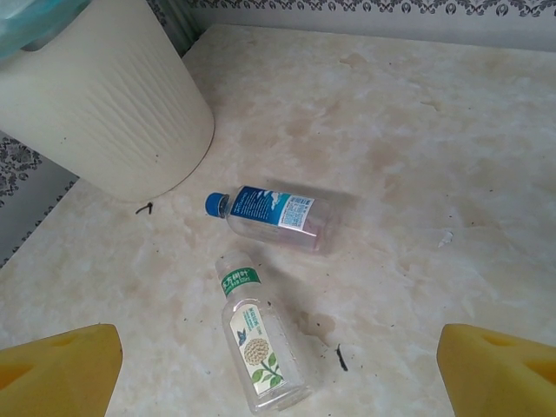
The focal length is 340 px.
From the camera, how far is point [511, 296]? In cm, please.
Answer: It's about 30.5cm away.
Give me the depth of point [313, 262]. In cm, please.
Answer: It's roughly 38.5cm from the lens.
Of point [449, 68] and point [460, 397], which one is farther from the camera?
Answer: Point [449, 68], it's more distant.
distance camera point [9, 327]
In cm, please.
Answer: Maybe 49.6cm.
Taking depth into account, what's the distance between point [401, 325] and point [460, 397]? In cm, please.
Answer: Approximately 25.8cm.
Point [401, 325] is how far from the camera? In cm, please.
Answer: Looks like 32.4cm.
